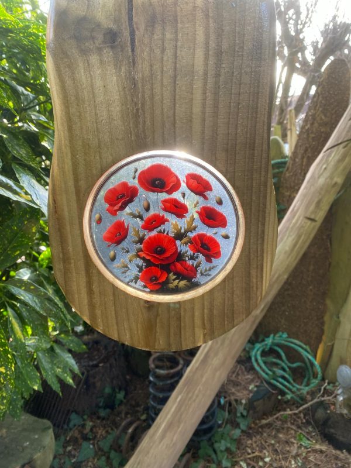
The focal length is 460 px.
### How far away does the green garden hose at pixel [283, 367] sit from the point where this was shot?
It's roughly 1.88 meters from the lens.

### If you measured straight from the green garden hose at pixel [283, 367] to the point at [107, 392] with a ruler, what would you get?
Close to 0.72 meters.

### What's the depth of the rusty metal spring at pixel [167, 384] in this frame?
About 1.76 meters.

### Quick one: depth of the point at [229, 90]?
Maybe 0.84 meters.

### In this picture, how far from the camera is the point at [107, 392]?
The depth is 1.89 meters.

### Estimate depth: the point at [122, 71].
I'd estimate 0.83 meters.

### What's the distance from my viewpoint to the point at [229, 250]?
It's roughly 0.87 meters from the lens.

